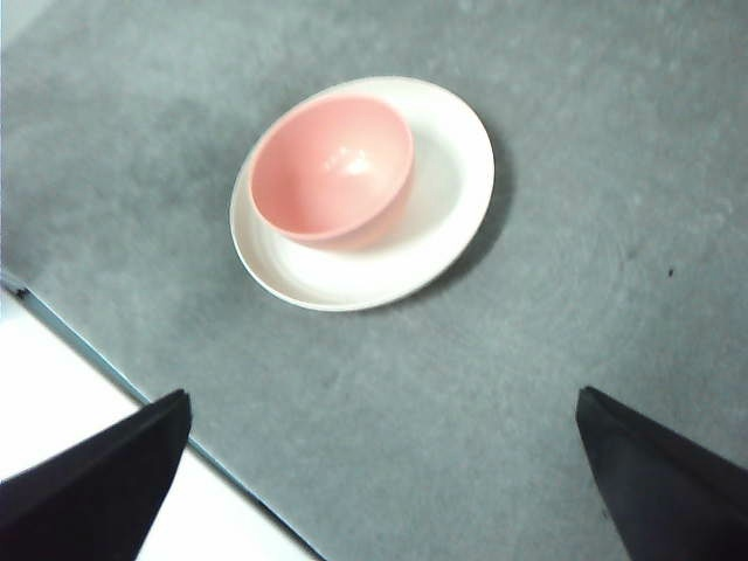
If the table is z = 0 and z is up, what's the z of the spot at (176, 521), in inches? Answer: 0.0
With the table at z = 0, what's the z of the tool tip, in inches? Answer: 8.1
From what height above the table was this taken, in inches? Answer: 12.8
